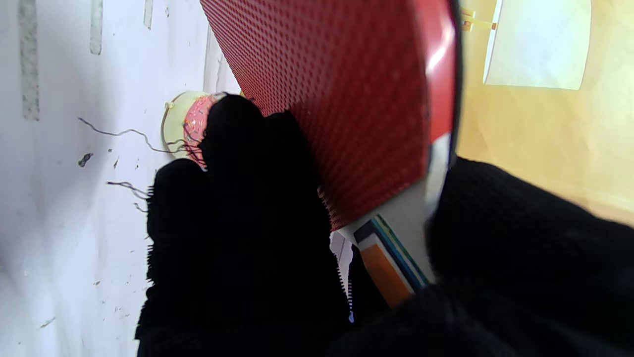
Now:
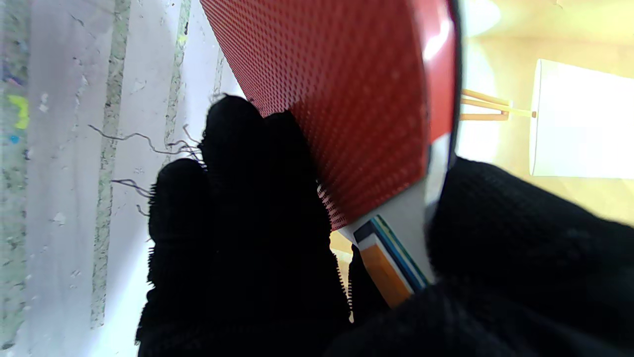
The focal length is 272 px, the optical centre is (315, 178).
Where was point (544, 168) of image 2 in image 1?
[495, 77]
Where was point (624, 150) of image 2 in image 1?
[568, 64]
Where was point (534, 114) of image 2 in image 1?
[494, 26]
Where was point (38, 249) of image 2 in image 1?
out of view
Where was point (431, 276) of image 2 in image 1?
on the gripper
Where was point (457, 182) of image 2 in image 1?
on the gripper
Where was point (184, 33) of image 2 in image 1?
out of view
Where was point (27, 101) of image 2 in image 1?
out of view
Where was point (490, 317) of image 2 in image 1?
on the gripper
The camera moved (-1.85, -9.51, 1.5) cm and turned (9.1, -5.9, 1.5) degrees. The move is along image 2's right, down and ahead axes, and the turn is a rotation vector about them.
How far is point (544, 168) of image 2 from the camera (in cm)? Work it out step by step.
Same point in image 1: (495, 77)
Lens distortion: small
Corrected for the turn = (495, 77) rotated by (-9.1, 5.9, -1.5) degrees = (526, 113)
Disparity in y = 113 - 168 = -55 px
Pixels from centre = 113 - 178 = -65 px
Depth = (focal length * move down - pixels from centre * move ahead) / disparity = (272 * (-9.51) - (-65) * 1.5) / (-55) = (-2586.72 - (-97.5)) / (-55) = -2489.22 / (-55) = 45.3 cm
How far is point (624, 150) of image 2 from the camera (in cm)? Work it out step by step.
Same point in image 1: (568, 64)
Lens distortion: too large to triangulate
Depth by eye: about 43.6 cm
